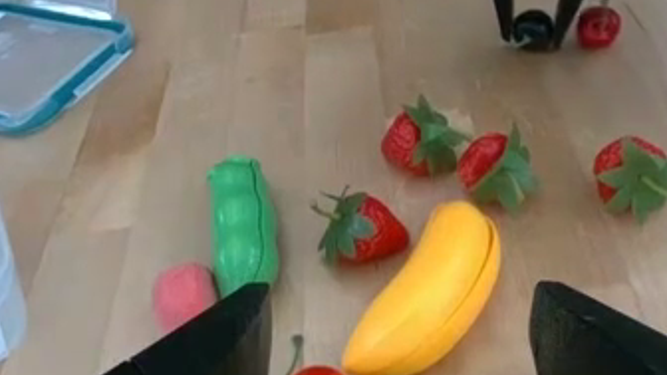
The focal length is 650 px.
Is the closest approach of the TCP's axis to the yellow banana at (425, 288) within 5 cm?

no

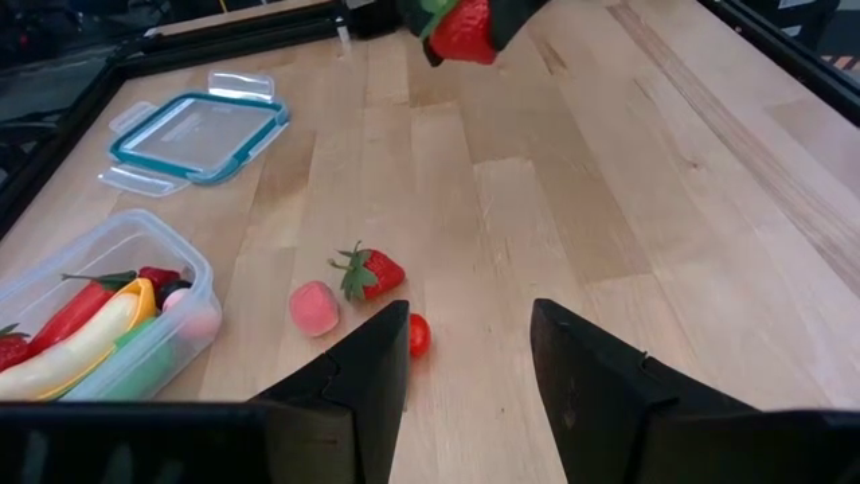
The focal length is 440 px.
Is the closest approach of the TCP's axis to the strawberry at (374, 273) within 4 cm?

no

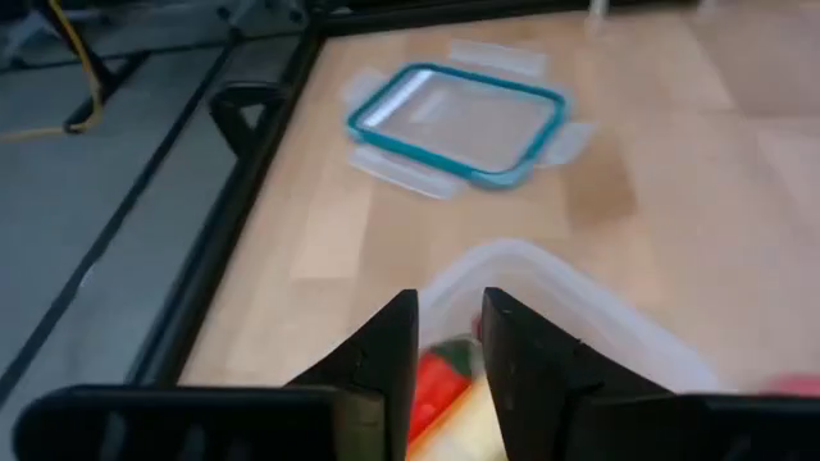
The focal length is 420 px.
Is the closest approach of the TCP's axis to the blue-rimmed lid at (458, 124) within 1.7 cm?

no

